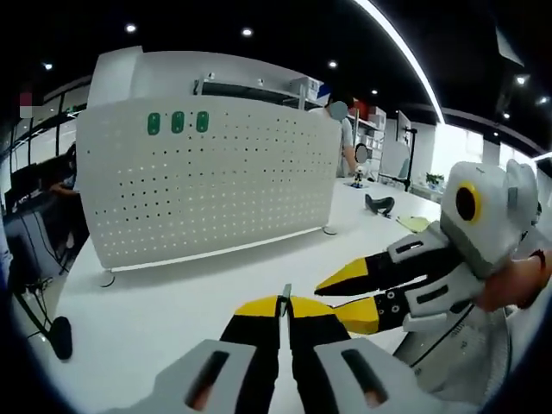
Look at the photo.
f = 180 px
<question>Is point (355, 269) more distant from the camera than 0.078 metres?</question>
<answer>yes</answer>
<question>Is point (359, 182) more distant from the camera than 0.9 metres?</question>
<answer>yes</answer>
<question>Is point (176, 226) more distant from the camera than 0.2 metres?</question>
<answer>yes</answer>
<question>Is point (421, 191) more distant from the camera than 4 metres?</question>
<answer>no</answer>
